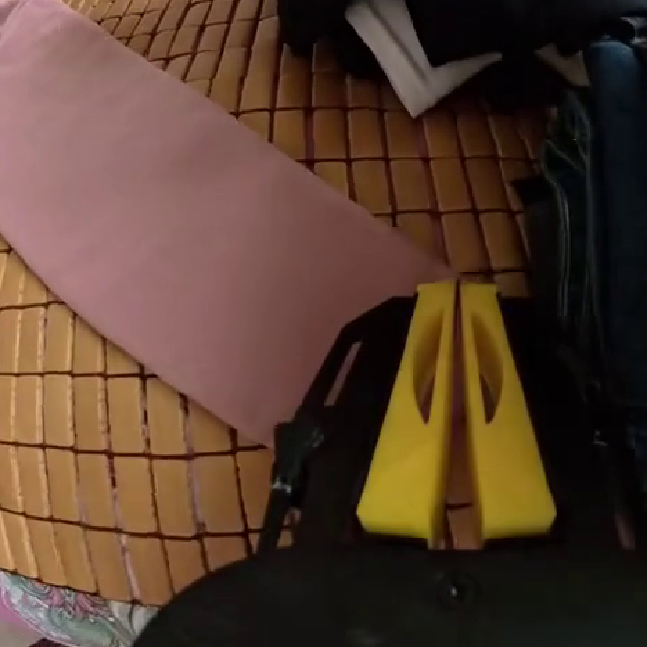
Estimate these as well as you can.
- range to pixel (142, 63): 0.259 m
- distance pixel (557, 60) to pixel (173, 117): 0.260 m
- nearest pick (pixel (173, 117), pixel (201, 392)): Pixel (201, 392)
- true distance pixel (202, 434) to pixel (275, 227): 0.114 m
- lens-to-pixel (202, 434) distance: 0.198 m
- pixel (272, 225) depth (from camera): 0.215 m
